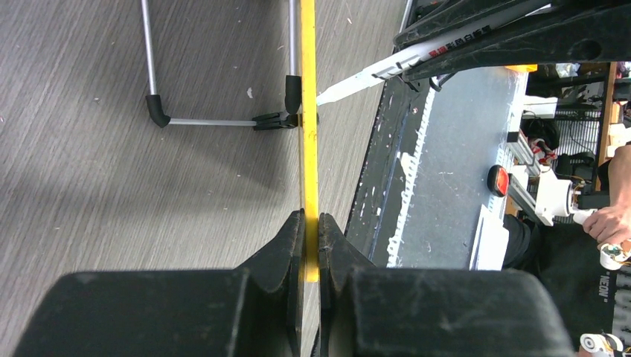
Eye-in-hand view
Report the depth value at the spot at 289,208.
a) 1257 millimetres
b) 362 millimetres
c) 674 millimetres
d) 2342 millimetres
b
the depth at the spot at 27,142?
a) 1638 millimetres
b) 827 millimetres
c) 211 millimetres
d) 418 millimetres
c
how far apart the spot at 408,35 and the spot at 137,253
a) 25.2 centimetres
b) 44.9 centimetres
a
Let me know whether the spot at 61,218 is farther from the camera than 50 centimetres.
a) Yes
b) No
b
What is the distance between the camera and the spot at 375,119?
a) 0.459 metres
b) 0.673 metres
a
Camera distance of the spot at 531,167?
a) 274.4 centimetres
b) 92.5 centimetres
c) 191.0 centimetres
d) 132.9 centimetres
b
